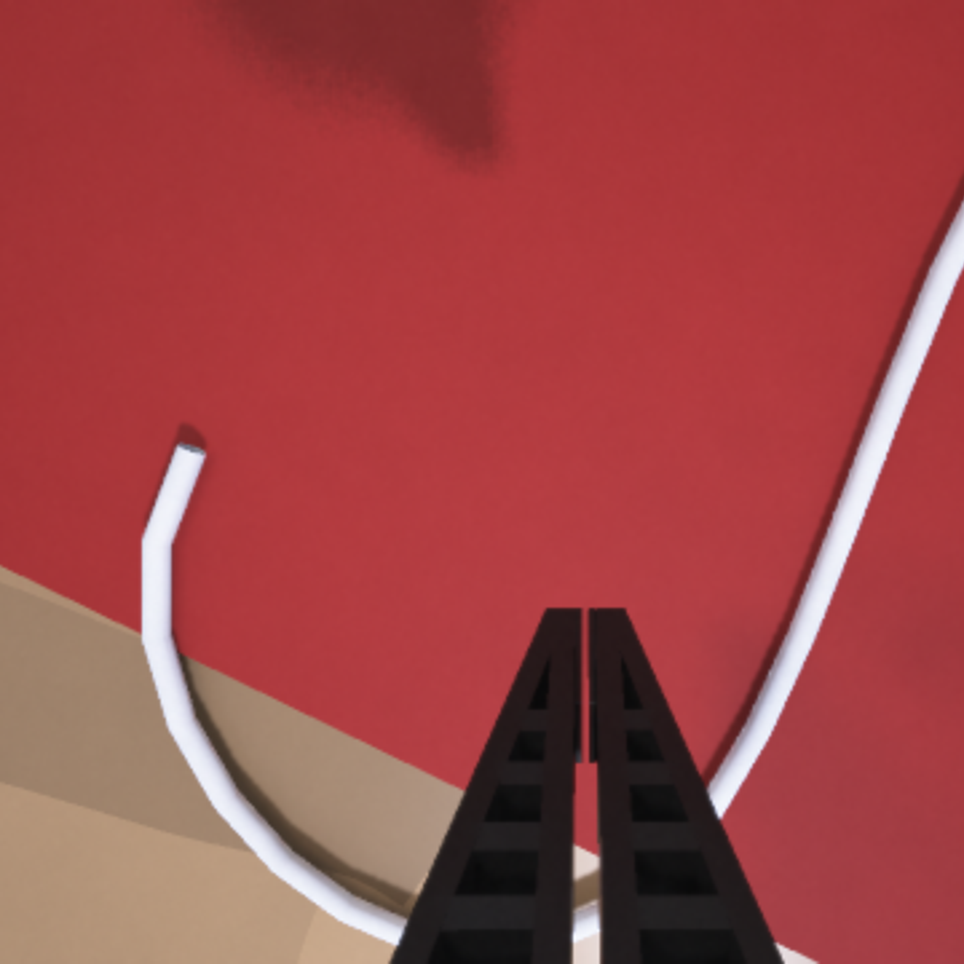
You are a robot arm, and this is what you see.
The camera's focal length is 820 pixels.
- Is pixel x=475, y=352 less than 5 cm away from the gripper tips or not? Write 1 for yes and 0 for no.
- 0
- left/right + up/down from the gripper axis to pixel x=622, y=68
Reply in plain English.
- 0.9 cm to the right and 6.4 cm up should do it.
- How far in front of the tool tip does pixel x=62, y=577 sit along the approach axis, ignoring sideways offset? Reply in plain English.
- 8.2 cm ahead.
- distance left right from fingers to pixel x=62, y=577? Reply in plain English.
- Should be 13.3 cm to the left.
